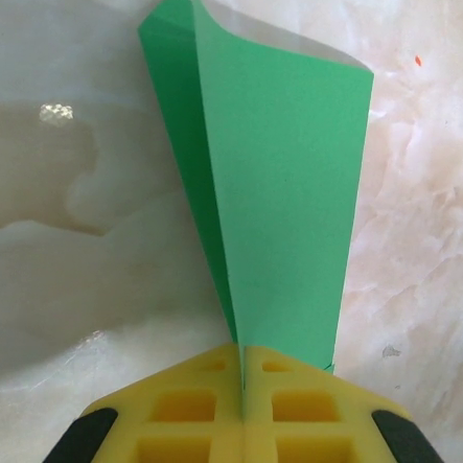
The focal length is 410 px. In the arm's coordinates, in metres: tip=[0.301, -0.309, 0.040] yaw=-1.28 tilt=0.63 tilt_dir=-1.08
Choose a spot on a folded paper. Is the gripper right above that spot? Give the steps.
Folded paper: at (280, 202)
Where the gripper would land: (191, 314)
Gap right in the picture ≈ 0.029 m
Gap up in the picture ≈ 0.028 m
Picture right, in the arm's axes = (cos(yaw), sin(yaw)) = (cos(-1.28), sin(-1.28)) = (0.287, -0.958)
Picture up, in the arm's axes = (-sin(yaw), cos(yaw)) = (0.958, 0.287)
Move = gap right · picture right + gap up · picture up = 0.029 · (0.287, -0.958) + 0.028 · (0.958, 0.287) = (0.035, -0.020) m
New position = tip + move = (0.301, -0.309) + (0.035, -0.020) = (0.336, -0.329) m
Length of the move = √(0.035² + (-0.020)²) = 0.040 m
Lined up (within 0.02 m)? 0.040 ≥ 0.02, so no
